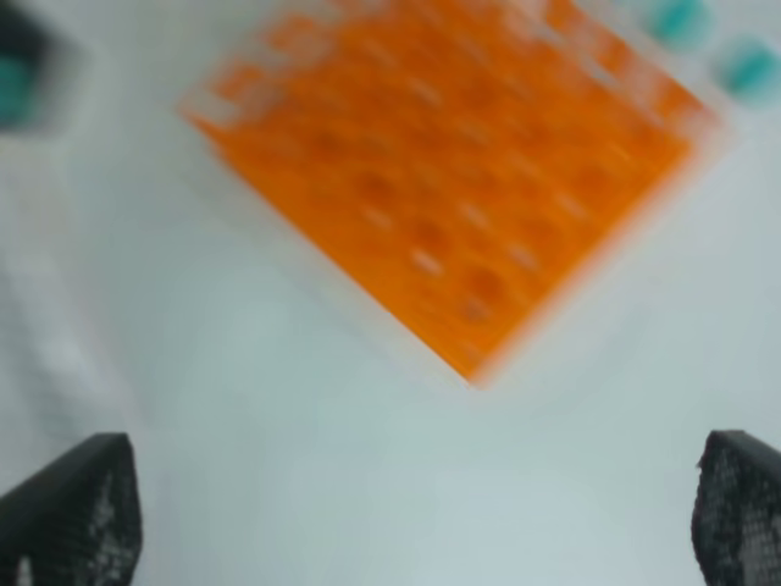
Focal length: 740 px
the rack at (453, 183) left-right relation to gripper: right
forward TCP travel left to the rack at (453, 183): 0.242 m
